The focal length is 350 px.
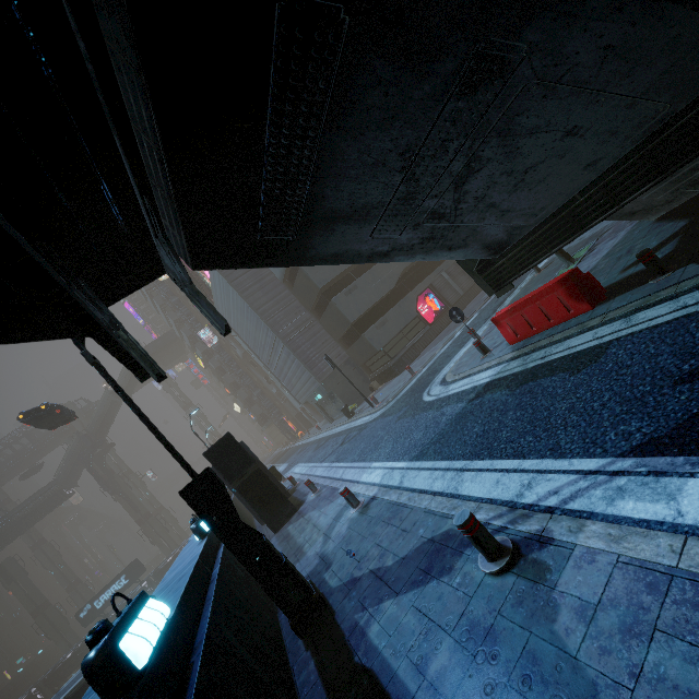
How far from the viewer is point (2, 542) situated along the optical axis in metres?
45.7

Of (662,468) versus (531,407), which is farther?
(531,407)

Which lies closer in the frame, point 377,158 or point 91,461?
point 377,158

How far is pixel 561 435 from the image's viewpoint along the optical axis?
190 inches

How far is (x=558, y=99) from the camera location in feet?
12.1

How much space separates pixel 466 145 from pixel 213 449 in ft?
37.8

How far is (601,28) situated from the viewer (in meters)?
3.06

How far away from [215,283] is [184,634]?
26.9 meters

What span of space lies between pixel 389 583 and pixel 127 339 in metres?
5.20

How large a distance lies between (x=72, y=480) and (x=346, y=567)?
62268 mm

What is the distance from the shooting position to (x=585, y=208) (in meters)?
5.60

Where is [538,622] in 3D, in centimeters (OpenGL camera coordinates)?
(161, -231, -297)

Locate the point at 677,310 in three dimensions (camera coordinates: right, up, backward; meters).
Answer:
(4.86, 0.57, -5.18)

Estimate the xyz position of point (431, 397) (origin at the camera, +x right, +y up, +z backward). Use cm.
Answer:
(279, -161, -1182)

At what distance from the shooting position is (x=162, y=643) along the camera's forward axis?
10.3 ft

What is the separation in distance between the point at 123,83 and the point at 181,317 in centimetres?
5051

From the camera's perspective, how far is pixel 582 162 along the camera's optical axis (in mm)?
4809

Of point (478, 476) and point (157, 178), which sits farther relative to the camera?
point (478, 476)

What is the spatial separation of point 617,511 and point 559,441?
1.51 metres

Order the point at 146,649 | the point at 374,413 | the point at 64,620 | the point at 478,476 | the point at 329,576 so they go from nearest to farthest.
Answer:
the point at 146,649 → the point at 478,476 → the point at 329,576 → the point at 374,413 → the point at 64,620

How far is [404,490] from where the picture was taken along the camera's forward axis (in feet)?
23.5

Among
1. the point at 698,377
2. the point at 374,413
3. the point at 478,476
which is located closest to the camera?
the point at 698,377

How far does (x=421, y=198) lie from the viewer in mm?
4809
